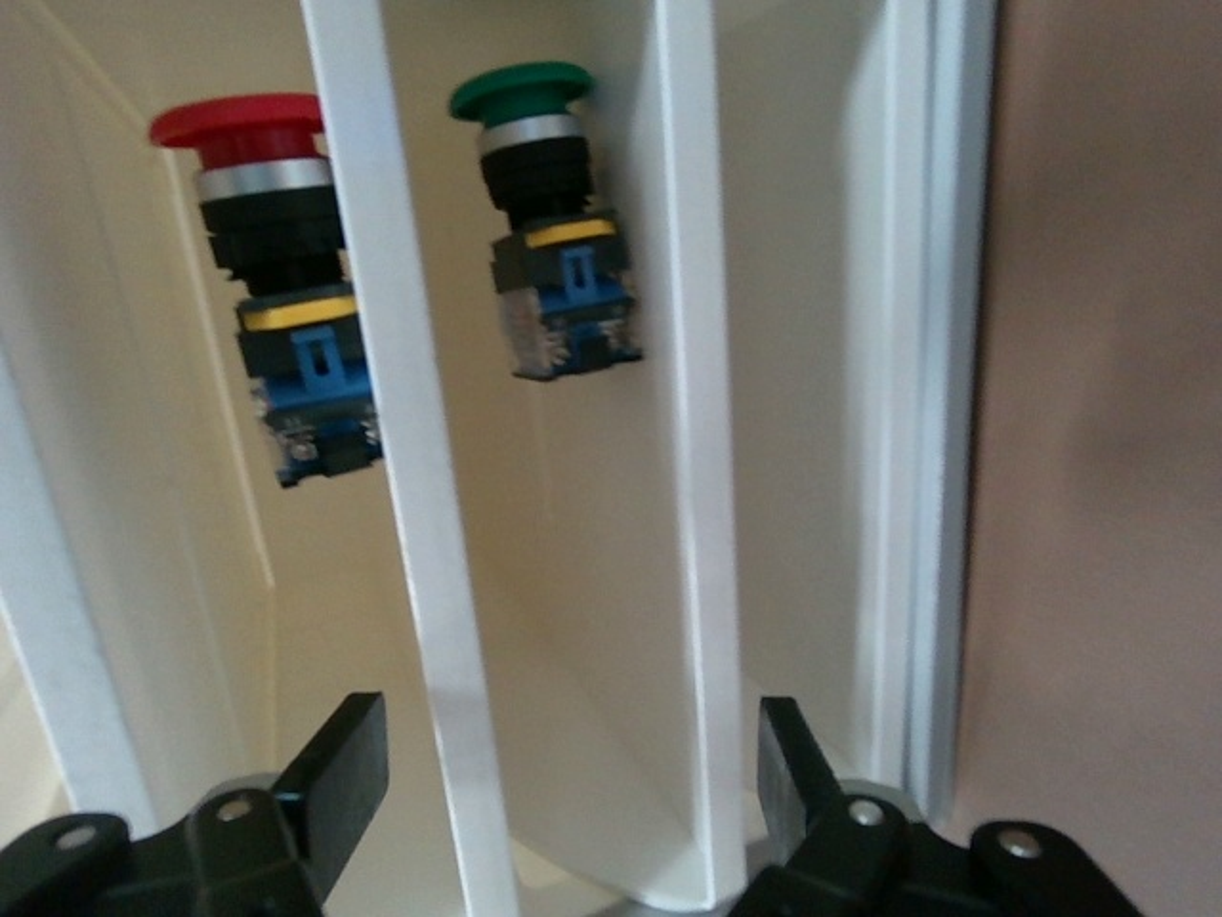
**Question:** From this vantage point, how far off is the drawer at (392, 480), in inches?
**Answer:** approx. 5.6 inches

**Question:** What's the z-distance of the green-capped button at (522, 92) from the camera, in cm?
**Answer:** approx. 18.1 centimeters

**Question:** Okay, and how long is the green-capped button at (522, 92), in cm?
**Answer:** approx. 3.6 centimeters

